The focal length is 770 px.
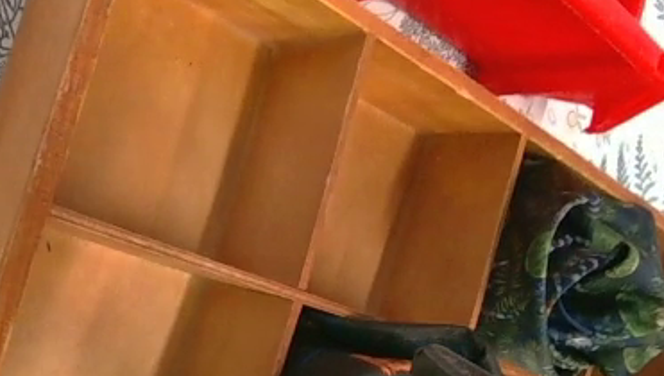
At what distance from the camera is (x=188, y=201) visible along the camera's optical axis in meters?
0.254

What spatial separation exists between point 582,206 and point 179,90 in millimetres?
150

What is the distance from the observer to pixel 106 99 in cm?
23.2

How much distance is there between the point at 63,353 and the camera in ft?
0.736

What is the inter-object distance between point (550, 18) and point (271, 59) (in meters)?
0.099

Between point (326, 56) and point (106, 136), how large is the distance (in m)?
0.074

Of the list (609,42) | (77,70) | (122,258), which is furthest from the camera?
(609,42)

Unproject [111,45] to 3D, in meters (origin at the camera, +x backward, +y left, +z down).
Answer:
(-0.232, 0.067, -0.043)

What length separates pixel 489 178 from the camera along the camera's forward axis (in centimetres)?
29.9

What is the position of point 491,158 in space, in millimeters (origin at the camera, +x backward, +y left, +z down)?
(-302, -57, -10)

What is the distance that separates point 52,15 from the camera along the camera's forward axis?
7.66 inches

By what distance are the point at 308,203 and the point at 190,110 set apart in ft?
0.174

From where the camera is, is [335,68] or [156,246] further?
[335,68]

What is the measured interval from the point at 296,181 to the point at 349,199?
6.4 centimetres

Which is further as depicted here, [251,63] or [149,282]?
[251,63]

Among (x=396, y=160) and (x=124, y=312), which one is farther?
(x=396, y=160)

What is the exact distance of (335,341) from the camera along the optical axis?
239mm

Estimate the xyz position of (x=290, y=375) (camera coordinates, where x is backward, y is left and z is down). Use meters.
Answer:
(-0.224, 0.012, 0.055)

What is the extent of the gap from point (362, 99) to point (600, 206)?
0.307 ft

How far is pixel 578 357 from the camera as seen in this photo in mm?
297

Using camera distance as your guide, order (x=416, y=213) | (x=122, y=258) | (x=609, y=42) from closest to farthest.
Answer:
(x=122, y=258) → (x=609, y=42) → (x=416, y=213)

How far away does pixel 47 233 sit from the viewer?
22.0 centimetres

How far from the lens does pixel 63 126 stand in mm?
176
